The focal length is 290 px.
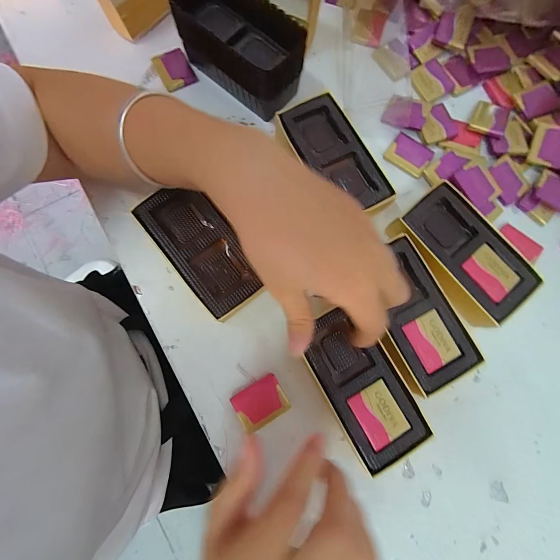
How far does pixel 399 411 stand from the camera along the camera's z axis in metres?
0.207

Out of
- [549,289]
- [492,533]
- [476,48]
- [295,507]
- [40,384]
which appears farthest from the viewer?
[476,48]

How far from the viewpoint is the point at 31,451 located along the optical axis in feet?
0.579

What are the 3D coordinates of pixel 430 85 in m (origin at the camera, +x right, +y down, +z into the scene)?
(0.151, -0.195, 0.287)

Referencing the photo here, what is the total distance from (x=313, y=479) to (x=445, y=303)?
0.161m

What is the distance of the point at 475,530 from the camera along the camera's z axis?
220 millimetres

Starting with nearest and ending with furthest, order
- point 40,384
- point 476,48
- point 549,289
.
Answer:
1. point 40,384
2. point 549,289
3. point 476,48

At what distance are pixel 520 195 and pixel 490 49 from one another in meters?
0.157

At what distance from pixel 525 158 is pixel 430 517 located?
1.067 feet

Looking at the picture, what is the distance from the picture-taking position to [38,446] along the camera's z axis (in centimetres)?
18.1

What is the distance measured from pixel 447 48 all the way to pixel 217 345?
14.60 inches

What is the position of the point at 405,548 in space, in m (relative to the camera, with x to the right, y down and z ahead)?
(0.095, 0.203, 0.216)

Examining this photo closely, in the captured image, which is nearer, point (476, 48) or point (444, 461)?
point (444, 461)

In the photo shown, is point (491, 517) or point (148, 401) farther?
point (148, 401)

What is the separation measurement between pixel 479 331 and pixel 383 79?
10.36 inches

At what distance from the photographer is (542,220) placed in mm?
267

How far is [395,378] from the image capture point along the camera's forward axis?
212 millimetres

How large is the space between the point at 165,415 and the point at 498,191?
40.9 centimetres

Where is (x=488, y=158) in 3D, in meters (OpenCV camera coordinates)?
(0.199, -0.116, 0.273)

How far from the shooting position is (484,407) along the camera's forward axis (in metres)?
0.238

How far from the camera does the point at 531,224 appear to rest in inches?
10.54

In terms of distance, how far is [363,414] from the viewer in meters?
0.205

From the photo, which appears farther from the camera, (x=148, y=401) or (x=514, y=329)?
(x=148, y=401)
